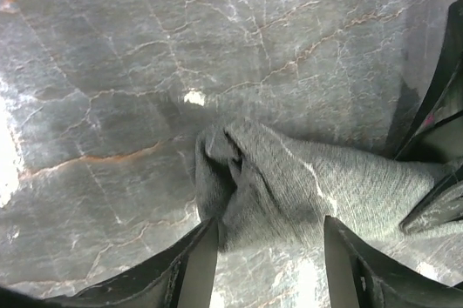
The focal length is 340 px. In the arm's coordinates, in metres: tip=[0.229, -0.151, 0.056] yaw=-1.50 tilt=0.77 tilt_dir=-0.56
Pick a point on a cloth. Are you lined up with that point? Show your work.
Cloth: at (270, 184)
Going straight down, the gripper lands at: (253, 215)
Gap right in the image ≈ 0.009 m
Gap up in the image ≈ 0.013 m
Image right, in the arm's axes = (cos(yaw), sin(yaw)) = (cos(-1.50), sin(-1.50)) = (0.071, -0.997)
Image up, in the arm's axes = (-sin(yaw), cos(yaw)) = (0.997, 0.071)
Move = gap right * image right + gap up * image up = 0.009 * (0.071, -0.997) + 0.013 * (0.997, 0.071) = (0.014, -0.008) m
Goal = tip + move = (0.229, -0.151) + (0.014, -0.008) = (0.243, -0.159) m
Length of the move = sqrt(0.014^2 + (-0.008)^2) = 0.016 m
Lined up (within 0.02 m)? 0.016 < 0.02, so yes
